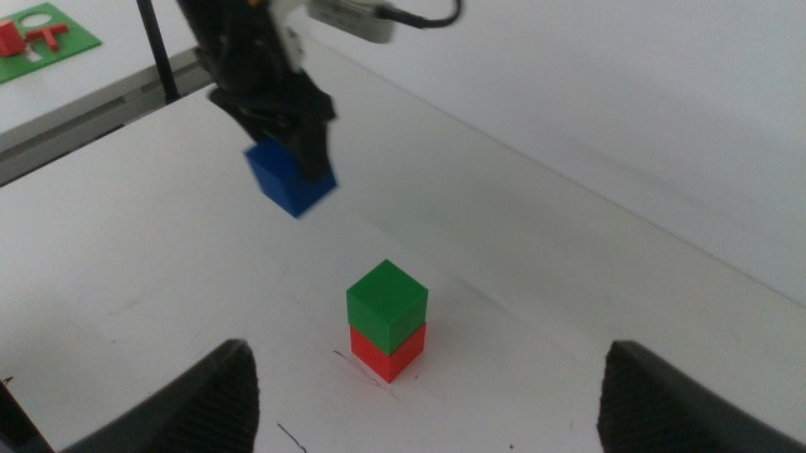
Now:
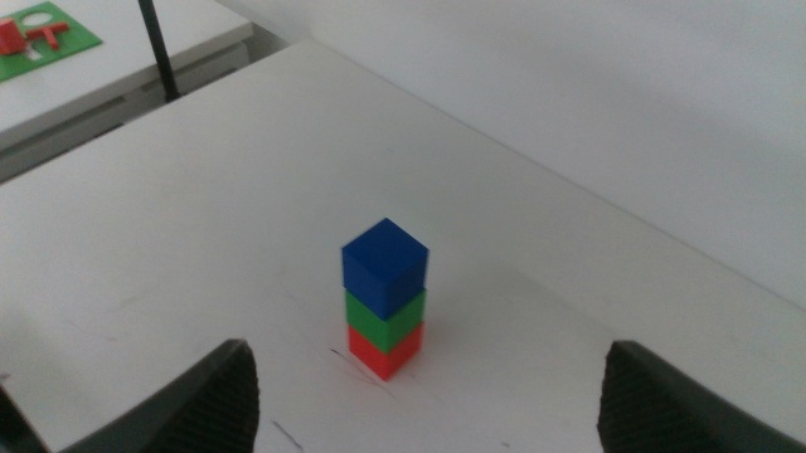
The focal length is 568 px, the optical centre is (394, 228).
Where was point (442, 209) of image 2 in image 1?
[443, 210]
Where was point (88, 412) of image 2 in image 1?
[91, 414]
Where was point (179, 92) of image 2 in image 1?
[179, 93]
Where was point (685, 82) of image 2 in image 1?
[686, 83]
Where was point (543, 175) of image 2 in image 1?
[544, 176]
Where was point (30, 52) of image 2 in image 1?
[30, 53]
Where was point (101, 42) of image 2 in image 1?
[100, 43]
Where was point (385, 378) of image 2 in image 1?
[389, 379]
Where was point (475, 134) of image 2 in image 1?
[475, 135]
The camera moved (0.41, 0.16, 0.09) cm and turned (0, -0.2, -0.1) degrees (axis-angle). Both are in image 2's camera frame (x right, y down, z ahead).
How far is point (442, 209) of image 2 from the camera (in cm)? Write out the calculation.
Match in image 1: (443, 210)
Lens distortion: small
Without the rotation = (443, 210) rotated by (0, 0.2, 0.1) degrees = (445, 210)
Parallax in x = 445 − 442 = 3 px, too small to triangulate
Depth ≈ 69.0 cm
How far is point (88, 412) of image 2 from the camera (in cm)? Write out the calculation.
Match in image 1: (91, 414)
Lens distortion: small
Without the rotation = (91, 414) rotated by (0, 0.2, 0.1) degrees = (93, 413)
Parallax in x = 93 − 88 = 5 px, too small to triangulate
Depth ≈ 50.4 cm
